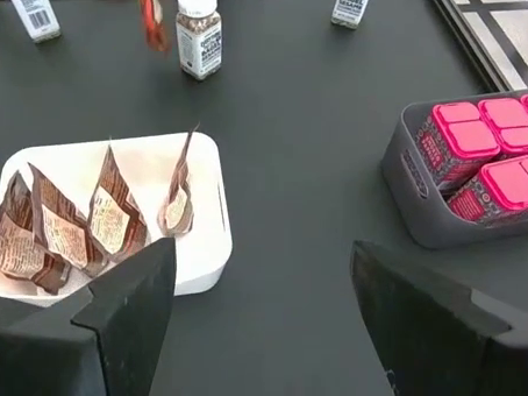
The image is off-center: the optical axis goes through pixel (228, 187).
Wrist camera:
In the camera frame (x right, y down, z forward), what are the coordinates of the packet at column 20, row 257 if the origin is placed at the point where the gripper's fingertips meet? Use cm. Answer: (-17.2, 3.5, 17.9)
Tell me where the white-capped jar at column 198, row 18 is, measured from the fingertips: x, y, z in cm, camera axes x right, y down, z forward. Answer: (-4.6, -21.3, 32.0)
